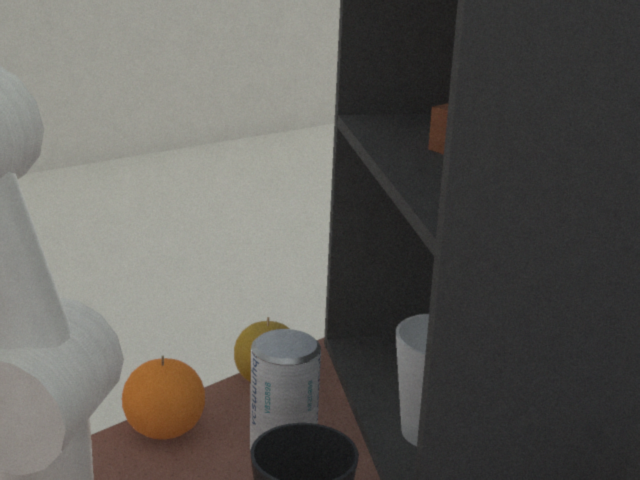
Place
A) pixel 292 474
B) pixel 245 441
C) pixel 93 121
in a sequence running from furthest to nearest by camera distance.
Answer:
pixel 93 121 → pixel 245 441 → pixel 292 474

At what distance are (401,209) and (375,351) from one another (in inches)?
13.71

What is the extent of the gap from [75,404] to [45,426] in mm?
25

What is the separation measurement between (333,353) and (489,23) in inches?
21.71

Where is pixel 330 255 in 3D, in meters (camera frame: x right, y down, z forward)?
(0.012, 0.018, 1.118)

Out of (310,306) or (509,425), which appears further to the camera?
(310,306)

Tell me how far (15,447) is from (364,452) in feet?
1.313

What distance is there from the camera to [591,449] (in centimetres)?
82.4

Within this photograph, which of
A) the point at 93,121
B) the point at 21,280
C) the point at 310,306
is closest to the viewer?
the point at 21,280

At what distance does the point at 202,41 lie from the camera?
457.1 cm

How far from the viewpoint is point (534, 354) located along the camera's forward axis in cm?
77.5

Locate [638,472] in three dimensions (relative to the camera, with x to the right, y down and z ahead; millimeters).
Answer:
(276, 202, 845)

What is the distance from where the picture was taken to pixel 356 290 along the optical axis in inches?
44.89

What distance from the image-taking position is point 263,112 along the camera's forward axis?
4914mm

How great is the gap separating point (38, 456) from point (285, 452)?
229 mm

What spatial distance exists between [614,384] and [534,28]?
31.1 centimetres

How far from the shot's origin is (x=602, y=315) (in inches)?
30.44

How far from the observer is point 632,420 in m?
0.821

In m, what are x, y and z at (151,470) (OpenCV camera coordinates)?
(-0.161, 0.220, 0.931)

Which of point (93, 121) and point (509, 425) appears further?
point (93, 121)

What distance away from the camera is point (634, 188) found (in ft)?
2.408

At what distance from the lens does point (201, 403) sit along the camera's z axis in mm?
967
